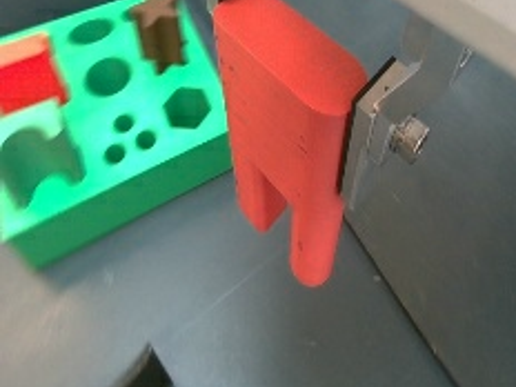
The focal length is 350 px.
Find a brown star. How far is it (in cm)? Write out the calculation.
Location: (156, 18)
Opposite edges: (138, 33), (178, 30)
Size in pixels = sqrt((178 - 138)^2 + (33 - 30)^2) = 40 px
Physical size: about 4.4 cm
Distance from the camera = focal length * physical size / size in pixels = 350 * 4.4 / 40 = 38.5 cm
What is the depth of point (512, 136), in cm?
28.7
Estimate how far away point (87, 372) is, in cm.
30.2
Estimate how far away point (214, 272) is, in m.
0.349
